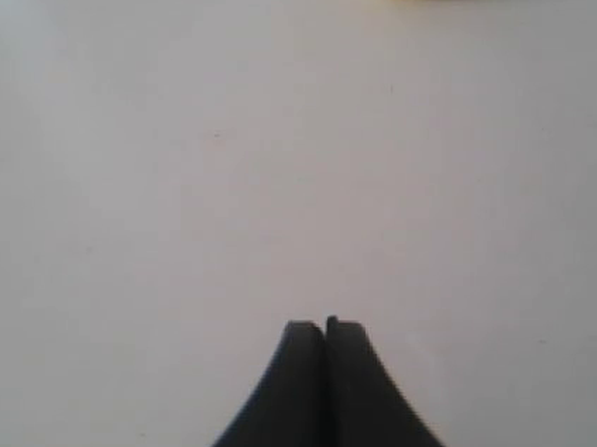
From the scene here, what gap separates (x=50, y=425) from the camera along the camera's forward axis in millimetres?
241

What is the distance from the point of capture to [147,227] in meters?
0.292

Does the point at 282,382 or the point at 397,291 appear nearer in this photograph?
the point at 282,382

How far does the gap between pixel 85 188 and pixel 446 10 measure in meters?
0.211

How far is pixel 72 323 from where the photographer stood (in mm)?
266

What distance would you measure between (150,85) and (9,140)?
72mm

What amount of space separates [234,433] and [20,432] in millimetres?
184

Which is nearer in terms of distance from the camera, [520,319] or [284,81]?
[520,319]

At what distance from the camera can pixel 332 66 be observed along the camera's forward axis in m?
0.351

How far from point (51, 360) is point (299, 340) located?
0.175 metres

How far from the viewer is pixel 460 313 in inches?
9.93

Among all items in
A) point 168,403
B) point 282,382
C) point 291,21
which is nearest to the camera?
point 282,382

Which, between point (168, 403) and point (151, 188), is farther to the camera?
point (151, 188)

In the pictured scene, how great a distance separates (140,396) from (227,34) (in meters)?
0.211

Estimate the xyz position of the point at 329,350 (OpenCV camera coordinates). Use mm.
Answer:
(5, 19, 104)

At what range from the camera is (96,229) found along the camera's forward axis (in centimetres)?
29.4

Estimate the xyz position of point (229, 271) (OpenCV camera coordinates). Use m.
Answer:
(-0.027, 0.019, 0.274)

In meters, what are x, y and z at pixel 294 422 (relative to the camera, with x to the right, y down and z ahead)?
(0.000, 0.024, 0.085)

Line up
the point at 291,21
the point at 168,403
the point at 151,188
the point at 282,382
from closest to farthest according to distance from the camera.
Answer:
the point at 282,382 → the point at 168,403 → the point at 151,188 → the point at 291,21

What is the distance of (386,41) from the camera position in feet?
1.181

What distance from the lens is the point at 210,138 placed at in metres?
0.324

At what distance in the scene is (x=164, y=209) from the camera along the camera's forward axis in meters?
0.298

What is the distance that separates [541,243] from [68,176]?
0.205 m
